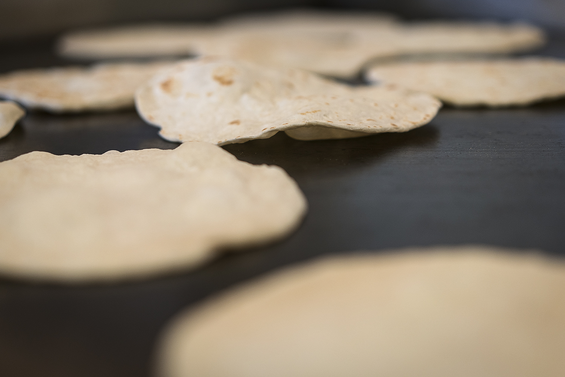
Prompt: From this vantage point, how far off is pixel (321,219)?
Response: Approximately 39.3 cm.

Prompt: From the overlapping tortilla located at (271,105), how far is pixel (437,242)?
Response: Approximately 15.6 cm.

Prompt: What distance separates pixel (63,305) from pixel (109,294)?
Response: Approximately 2.1 cm.

